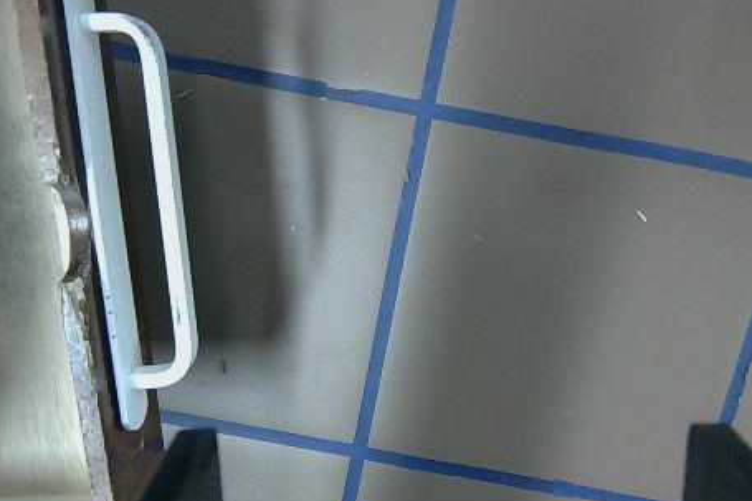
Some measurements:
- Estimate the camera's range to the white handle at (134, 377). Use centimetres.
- 34.8 centimetres from the camera.
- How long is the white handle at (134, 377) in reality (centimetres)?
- Roughly 16.3 centimetres at its longest.
